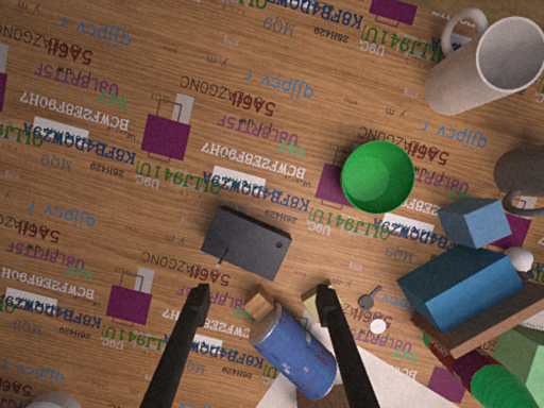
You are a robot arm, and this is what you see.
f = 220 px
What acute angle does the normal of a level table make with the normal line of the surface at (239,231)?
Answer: 0 degrees
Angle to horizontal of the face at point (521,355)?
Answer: 90 degrees
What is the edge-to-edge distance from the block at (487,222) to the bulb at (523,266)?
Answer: 5.3 cm
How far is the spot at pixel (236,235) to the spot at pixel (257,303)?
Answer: 10.6 cm
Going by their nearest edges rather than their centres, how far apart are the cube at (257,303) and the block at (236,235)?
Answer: 2.7 cm
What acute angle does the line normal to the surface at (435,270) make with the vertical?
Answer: 90 degrees
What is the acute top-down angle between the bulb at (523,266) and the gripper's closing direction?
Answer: 63 degrees
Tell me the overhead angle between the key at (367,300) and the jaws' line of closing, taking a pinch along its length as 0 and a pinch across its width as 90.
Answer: 49 degrees
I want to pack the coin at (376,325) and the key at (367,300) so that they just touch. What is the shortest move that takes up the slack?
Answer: 2.0 cm
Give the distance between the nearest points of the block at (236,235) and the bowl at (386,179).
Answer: 9.1 cm
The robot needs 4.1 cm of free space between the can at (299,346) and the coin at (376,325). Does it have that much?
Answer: yes
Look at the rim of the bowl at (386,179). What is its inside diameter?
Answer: 9.3 cm
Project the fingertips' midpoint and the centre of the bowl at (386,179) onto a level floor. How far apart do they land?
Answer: 16.3 cm
